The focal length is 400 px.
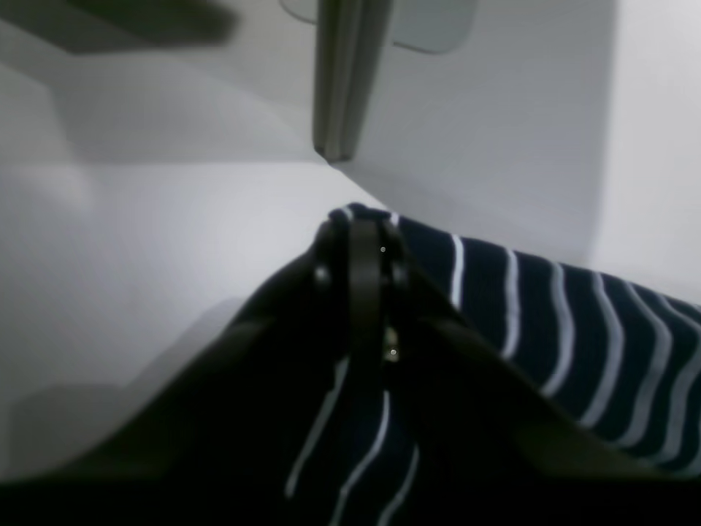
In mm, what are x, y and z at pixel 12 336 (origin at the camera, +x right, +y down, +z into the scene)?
(-192, 42, 224)

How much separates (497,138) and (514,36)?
9.0 centimetres

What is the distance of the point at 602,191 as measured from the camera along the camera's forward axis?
25.9 cm

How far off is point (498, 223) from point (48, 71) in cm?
31.9

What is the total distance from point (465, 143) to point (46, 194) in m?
0.272

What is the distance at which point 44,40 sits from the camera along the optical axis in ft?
0.911

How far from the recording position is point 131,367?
22.0cm

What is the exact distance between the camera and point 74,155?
25.7 centimetres

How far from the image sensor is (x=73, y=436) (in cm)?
20.9

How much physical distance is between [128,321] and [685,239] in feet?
1.133

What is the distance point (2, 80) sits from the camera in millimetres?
269

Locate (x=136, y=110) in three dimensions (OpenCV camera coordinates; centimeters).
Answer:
(-14.3, -10.2, 26.7)

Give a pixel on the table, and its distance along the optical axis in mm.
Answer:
(98,240), 242 mm

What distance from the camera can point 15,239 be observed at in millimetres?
241

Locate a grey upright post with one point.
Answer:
[340,74]

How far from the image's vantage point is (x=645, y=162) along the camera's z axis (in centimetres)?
26.5
